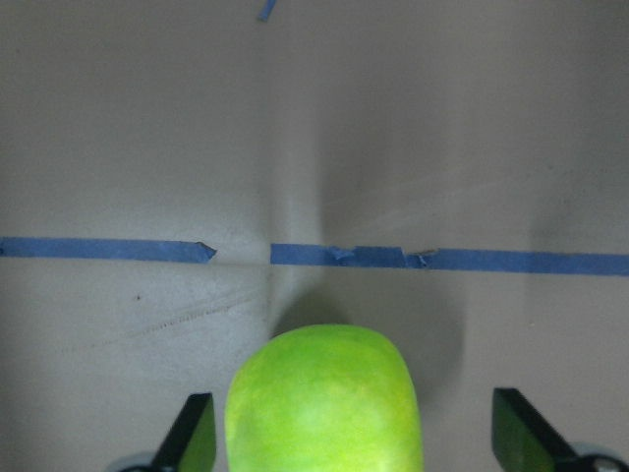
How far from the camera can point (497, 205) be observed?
195 mm

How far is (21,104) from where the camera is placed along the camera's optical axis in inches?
7.88

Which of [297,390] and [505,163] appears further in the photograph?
[505,163]

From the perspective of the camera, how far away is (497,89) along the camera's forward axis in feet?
0.60

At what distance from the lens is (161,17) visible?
18.6 cm

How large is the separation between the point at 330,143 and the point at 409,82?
0.04 metres

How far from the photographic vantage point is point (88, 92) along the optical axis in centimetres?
19.6

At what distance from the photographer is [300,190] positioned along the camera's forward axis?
20.0 cm

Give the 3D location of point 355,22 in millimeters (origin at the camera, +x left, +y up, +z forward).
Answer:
(-15, 85, 181)

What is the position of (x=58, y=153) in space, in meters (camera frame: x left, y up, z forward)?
(0.116, 0.037, 0.204)

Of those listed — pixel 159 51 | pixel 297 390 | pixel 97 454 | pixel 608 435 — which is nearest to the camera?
pixel 297 390

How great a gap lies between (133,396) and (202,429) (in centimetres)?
12.2

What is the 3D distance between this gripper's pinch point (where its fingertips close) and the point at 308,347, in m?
0.03

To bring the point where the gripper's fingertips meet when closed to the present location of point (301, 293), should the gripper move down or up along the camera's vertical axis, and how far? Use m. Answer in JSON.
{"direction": "up", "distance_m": 0.031}

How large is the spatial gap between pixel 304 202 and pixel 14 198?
0.444 ft

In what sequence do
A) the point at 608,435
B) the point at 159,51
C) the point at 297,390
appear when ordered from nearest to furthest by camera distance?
the point at 297,390
the point at 159,51
the point at 608,435

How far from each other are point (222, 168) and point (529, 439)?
0.495ft

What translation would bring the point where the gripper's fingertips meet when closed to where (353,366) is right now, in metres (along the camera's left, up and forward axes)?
(-0.001, 0.011, 0.004)

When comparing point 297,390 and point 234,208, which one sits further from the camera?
point 234,208

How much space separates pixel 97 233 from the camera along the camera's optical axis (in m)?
0.21

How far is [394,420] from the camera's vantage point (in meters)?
0.16

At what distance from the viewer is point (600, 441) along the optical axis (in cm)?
21.9

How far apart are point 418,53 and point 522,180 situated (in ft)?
0.22

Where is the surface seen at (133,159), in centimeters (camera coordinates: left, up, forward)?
(8.1, 3.4, 20.2)

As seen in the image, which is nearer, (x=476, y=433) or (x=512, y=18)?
(x=512, y=18)

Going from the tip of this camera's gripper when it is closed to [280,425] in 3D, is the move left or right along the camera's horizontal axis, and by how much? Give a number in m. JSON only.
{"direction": "left", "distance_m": 0.024}

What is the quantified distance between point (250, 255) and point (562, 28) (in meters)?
0.16
